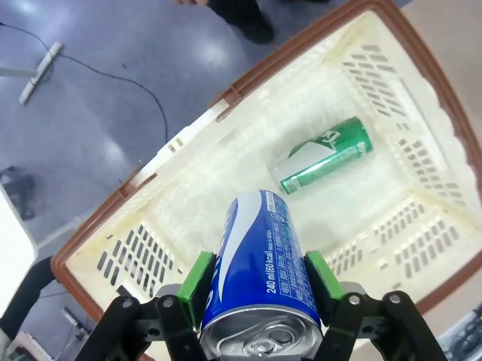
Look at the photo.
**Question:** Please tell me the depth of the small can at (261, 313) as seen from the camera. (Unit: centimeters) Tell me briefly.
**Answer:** The depth of the small can at (261, 313) is 9.0 centimetres.

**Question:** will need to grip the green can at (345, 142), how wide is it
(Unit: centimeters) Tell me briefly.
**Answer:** The breadth of the green can at (345, 142) is about 4.7 centimetres.

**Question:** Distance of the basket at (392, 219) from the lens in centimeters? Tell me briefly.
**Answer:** Looking through the camera, the basket at (392, 219) is about 34.4 centimetres away.

